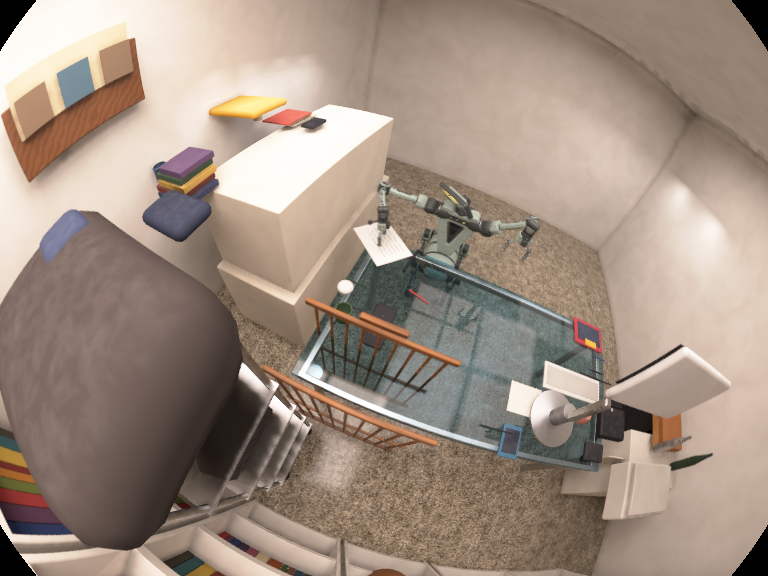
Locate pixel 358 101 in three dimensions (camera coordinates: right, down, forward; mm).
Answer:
(-358, -2620, 3191)

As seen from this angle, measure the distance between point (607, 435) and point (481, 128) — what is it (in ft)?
12.121

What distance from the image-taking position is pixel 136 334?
0.261m

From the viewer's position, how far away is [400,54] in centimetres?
266.8

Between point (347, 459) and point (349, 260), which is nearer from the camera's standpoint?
point (347, 459)

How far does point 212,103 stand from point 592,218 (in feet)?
15.925

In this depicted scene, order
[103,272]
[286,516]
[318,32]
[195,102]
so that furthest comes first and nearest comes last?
[318,32], [286,516], [195,102], [103,272]

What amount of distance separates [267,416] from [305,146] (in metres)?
1.467

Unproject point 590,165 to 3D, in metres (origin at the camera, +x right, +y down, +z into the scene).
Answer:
(2.882, -1.709, 2.755)

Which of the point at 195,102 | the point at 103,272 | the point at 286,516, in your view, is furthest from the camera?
the point at 286,516

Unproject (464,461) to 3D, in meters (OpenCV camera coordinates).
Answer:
(0.607, 1.307, 1.701)

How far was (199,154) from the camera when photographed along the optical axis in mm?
1000

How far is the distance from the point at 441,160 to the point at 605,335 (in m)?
3.371

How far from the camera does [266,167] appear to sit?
127.8 centimetres

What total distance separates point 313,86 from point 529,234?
2.454 meters

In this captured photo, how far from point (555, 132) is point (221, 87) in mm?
3731

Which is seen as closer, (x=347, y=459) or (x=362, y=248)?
(x=347, y=459)

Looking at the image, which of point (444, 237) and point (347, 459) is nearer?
point (347, 459)

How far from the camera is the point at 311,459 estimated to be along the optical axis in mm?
1582

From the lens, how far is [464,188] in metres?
3.809

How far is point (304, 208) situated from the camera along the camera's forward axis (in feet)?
4.192

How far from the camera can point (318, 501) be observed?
1410 mm

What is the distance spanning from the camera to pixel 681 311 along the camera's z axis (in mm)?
1583
